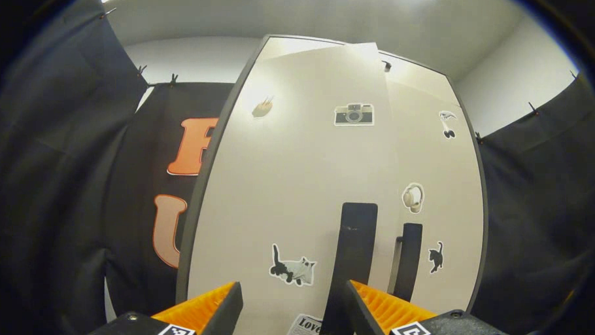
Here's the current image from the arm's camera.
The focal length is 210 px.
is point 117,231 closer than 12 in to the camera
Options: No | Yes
No
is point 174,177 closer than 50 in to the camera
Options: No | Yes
Yes
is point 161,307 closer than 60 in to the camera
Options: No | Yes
Yes
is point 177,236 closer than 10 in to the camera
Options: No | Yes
No
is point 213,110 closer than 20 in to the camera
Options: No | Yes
No
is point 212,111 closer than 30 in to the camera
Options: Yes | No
No
